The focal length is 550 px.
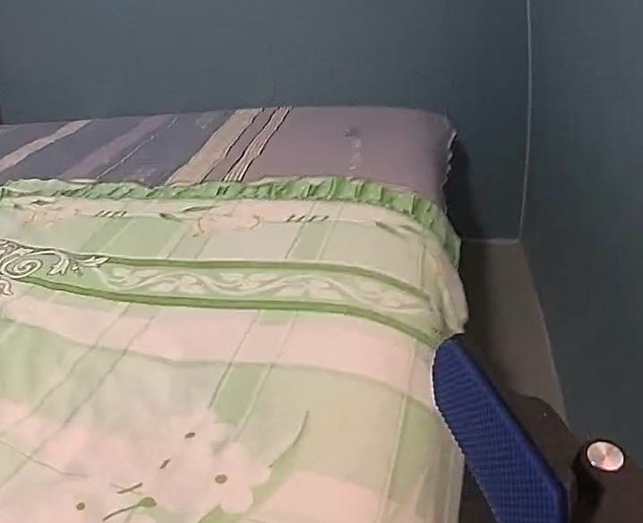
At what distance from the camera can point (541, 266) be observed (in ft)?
4.891

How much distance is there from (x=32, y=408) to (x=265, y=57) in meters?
1.503

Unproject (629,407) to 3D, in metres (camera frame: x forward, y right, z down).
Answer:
(0.757, 0.495, 0.242)

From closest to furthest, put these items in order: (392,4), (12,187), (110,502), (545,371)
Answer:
(110,502)
(12,187)
(545,371)
(392,4)

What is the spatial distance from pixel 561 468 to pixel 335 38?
1743 millimetres

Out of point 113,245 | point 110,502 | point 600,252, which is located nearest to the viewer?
point 110,502

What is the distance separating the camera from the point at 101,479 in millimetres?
404

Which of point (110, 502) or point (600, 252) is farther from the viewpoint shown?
point (600, 252)

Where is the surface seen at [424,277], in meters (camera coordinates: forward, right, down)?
(0.700, 0.133, 0.022)

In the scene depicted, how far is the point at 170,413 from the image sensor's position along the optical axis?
478mm

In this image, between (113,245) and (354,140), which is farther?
(354,140)

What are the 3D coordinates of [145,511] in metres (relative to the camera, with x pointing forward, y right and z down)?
(0.370, -0.122, 0.193)

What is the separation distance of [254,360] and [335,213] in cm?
35.0

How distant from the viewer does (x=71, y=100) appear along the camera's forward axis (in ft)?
6.290

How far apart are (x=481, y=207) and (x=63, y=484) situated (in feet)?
5.456

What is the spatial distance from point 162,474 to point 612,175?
887 mm

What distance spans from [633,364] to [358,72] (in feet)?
4.161

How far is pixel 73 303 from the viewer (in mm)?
661

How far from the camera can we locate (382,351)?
540 mm

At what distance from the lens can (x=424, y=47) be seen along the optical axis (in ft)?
5.336

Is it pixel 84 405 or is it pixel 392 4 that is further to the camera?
pixel 392 4

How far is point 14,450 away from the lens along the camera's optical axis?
42.3 centimetres

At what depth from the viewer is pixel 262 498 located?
378mm
